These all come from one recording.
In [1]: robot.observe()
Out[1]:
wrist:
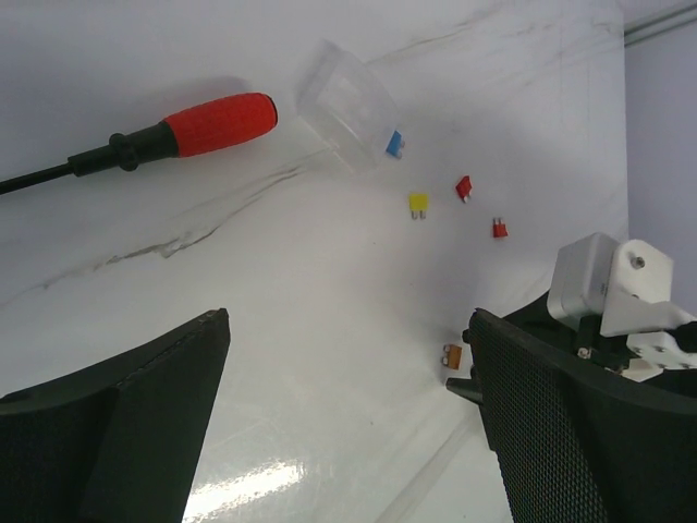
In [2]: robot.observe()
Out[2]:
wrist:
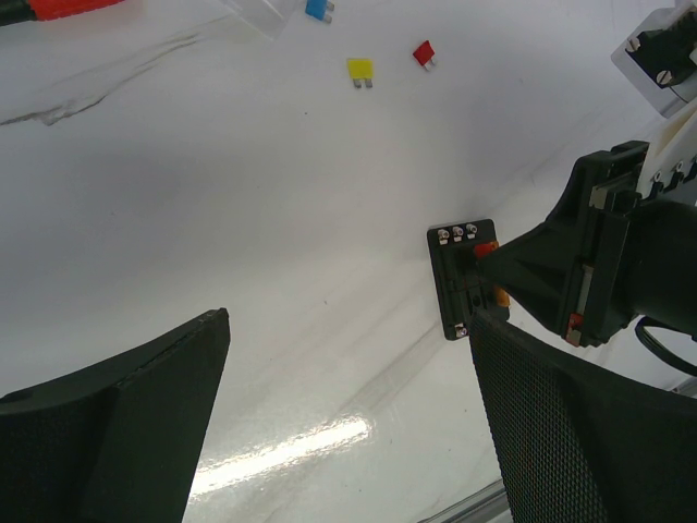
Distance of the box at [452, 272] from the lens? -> 314 mm
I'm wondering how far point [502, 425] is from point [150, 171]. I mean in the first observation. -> 180 mm
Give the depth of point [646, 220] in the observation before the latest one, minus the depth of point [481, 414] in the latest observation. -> 379 mm
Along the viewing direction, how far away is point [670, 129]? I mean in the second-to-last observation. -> 705 mm
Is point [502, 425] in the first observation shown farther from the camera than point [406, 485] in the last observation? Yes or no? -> No
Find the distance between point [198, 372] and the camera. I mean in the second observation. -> 129 mm
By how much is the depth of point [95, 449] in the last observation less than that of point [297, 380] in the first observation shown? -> 167 mm
